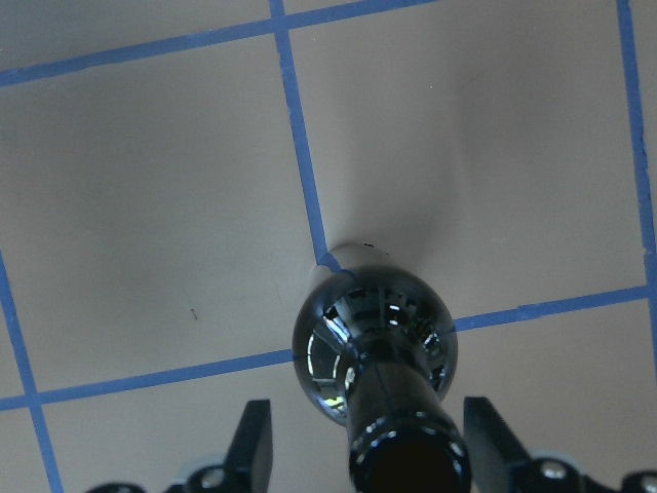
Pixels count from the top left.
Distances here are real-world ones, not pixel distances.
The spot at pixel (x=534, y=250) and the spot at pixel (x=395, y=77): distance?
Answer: approx. 16.3 cm
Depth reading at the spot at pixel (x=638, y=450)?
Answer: approx. 37.1 cm
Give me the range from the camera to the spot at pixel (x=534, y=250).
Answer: approx. 35.4 cm
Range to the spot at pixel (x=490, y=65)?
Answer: approx. 34.0 cm
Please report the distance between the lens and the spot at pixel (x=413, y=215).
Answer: approx. 35.2 cm
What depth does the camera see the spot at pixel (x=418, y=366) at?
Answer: approx. 16.8 cm
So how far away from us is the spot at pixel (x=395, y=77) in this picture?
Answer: approx. 34.1 cm
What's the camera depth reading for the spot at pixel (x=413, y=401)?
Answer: approx. 13.4 cm
